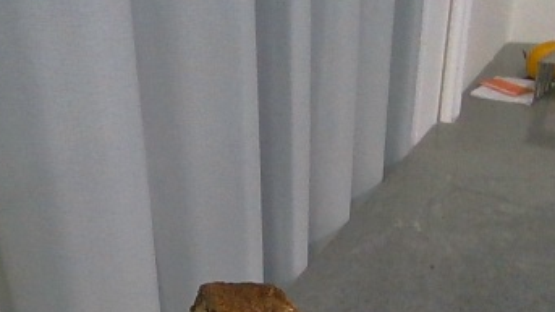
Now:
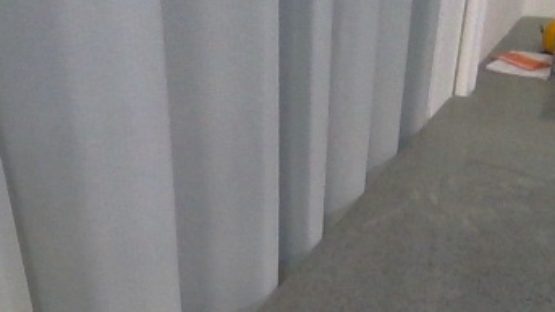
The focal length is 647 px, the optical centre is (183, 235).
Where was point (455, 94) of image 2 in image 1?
[440, 121]
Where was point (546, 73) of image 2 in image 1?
[529, 99]
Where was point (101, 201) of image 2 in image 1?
[77, 237]
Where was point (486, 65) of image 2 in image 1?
[470, 91]
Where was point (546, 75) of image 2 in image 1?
[529, 100]
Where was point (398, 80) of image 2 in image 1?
[381, 108]
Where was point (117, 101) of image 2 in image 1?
[91, 140]
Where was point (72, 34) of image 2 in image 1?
[45, 77]
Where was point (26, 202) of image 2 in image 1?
[4, 240]
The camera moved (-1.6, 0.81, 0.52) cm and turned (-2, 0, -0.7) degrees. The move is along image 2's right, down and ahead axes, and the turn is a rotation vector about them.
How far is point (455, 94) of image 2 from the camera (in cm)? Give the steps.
In image 1: (440, 121)
Lens distortion: small
Without the rotation = (440, 121) rotated by (2, 0, 0.7) degrees = (443, 101)
Shift in x = 443 - 455 = -12 px
Pixels from centre = 443 - 183 = 260 px
Depth = (focal length * move right - pixels from centre * move ahead) / shift = (647 * (-1.6) - 260 * 0.52) / (-12) = (-1035.2 - 135.2) / (-12) = -1170.4 / (-12) = 97.5 cm
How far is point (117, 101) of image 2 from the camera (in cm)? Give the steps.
In image 1: (91, 140)
Lens distortion: small
Without the rotation = (91, 140) rotated by (2, 0, 0.7) degrees = (92, 116)
Shift in x = 92 - 117 = -25 px
Pixels from centre = 92 - 183 = -91 px
Depth = (focal length * move right - pixels from centre * move ahead) / shift = (647 * (-1.6) - (-91) * 0.52) / (-25) = (-1035.2 - (-47.32)) / (-25) = -987.88 / (-25) = 39.5 cm
